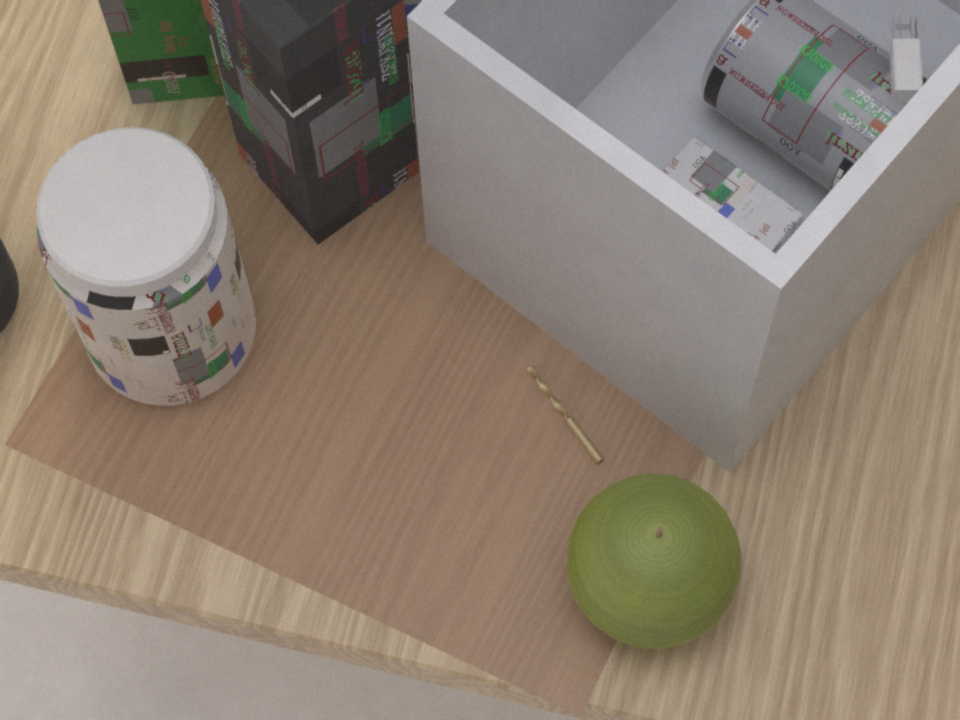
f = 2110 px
Distance of the jar located at (147, 265) from the lens (metres)?
=> ~0.944 m
Distance of the can located at (802, 85) from the lens (metres)?
=> ~1.057 m
Distance of the plug located at (905, 58) from the lens (metres)?
=> ~1.043 m
